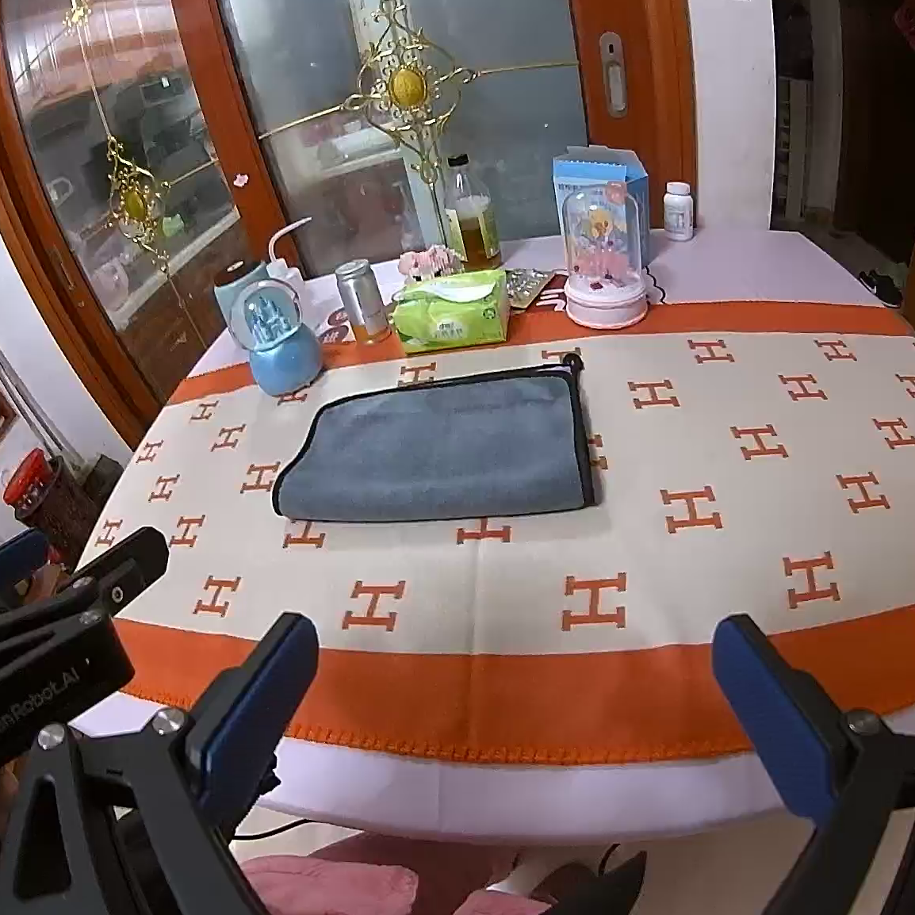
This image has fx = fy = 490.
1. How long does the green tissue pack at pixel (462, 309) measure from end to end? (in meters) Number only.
0.145
